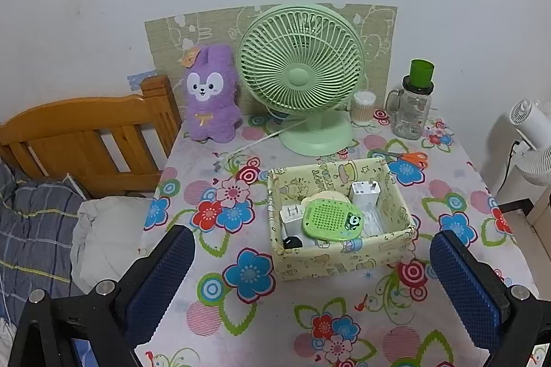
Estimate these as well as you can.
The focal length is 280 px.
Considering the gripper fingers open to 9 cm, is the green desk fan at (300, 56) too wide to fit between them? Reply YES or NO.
YES.
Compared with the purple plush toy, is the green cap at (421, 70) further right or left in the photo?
Right.
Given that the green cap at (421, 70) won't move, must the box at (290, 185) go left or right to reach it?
Right.
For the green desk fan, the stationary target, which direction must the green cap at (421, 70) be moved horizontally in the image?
Left.
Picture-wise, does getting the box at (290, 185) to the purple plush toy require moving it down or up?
Up.
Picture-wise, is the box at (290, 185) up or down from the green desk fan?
Down.
